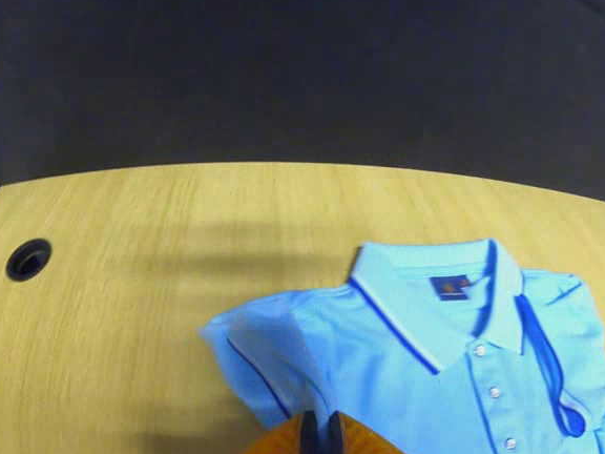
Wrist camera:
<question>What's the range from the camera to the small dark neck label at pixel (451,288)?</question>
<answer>About 252 millimeters.</answer>
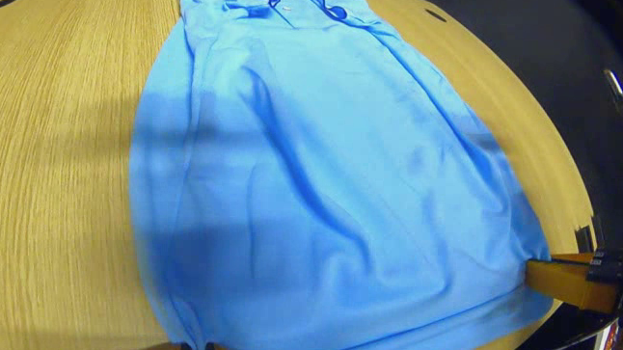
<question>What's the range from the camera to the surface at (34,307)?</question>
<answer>About 89 millimeters.</answer>
